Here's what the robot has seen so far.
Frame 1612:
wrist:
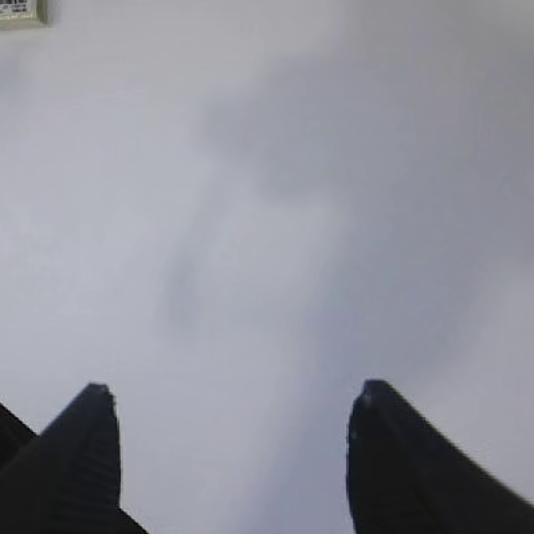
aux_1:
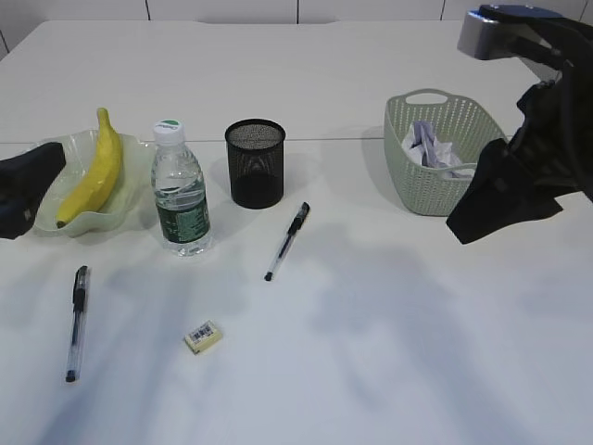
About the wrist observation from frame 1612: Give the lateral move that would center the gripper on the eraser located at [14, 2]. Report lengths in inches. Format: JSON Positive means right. {"right_in": -4.2}
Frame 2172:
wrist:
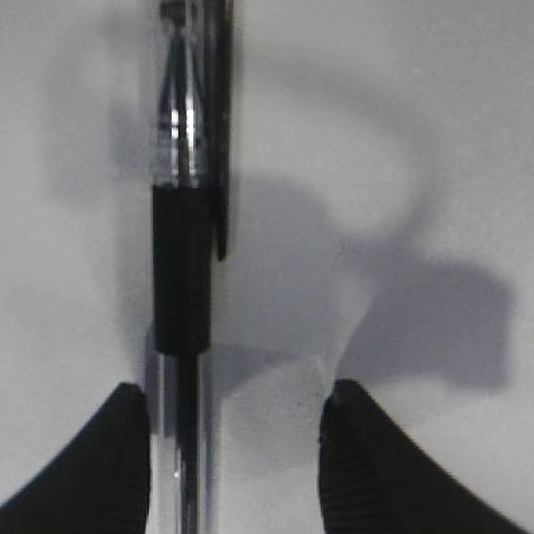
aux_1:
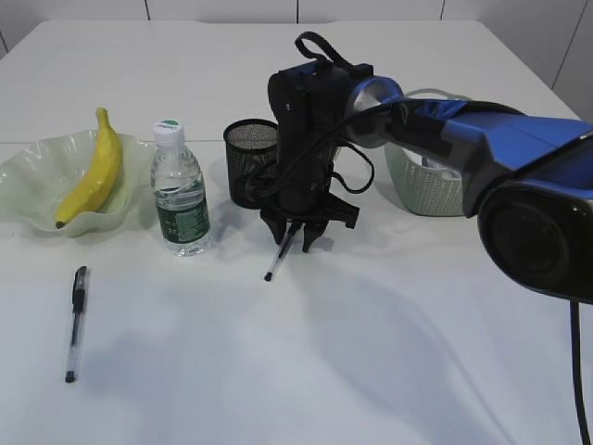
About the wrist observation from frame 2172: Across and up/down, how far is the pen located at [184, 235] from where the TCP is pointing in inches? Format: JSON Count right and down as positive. {"right_in": -0.3, "down_in": -1.2}
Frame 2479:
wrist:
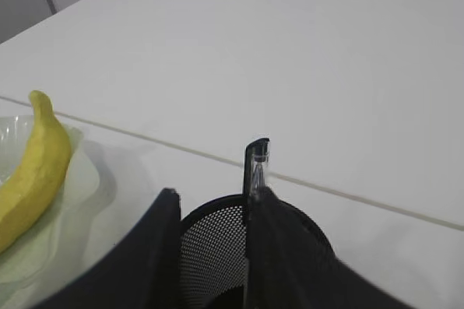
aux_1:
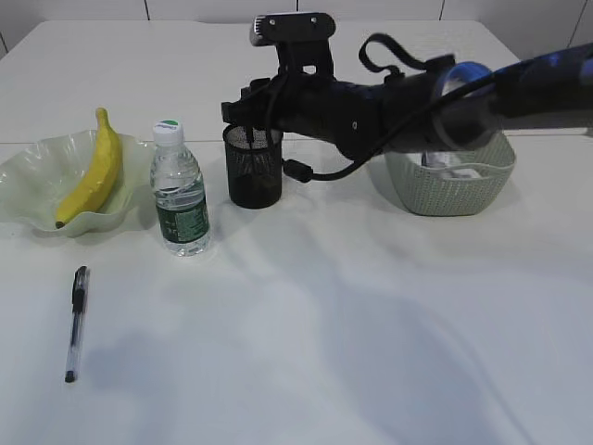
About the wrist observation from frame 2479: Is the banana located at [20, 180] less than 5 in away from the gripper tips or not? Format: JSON {"answer": false}
